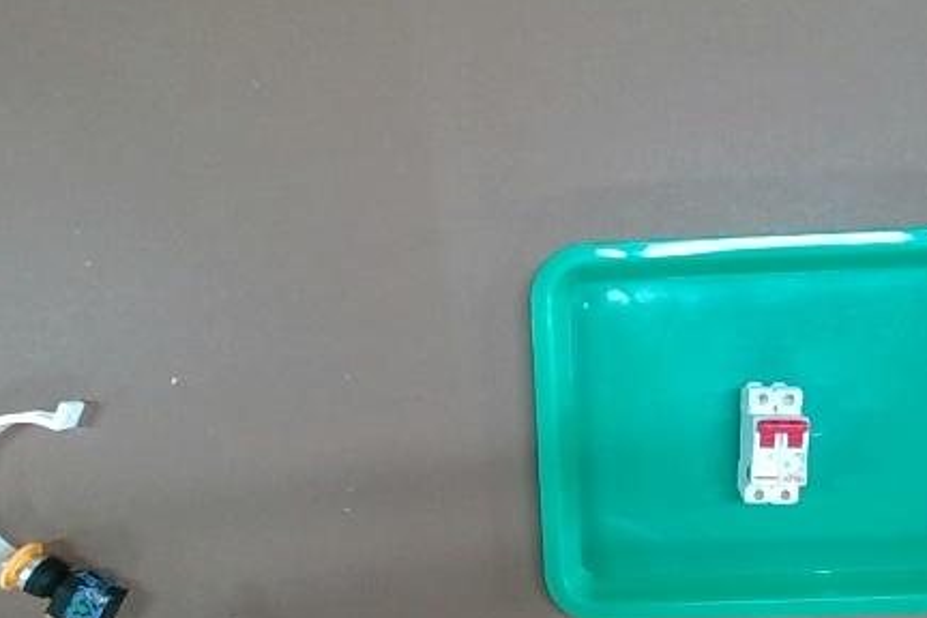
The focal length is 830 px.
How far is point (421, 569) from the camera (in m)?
0.617
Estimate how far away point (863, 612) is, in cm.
57.7
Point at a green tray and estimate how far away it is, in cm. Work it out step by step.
Position in the image: (898, 327)
Opposite edges: (778, 237), (793, 614)
Size in the image = sqrt((793 - 778)**2 + (614 - 237)**2) = 377 px
Actual size ~ 25.9 cm
Depth = focal length * actual size / size in the image = 830 * 25.9 / 377 = 57.0 cm
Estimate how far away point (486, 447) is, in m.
0.603
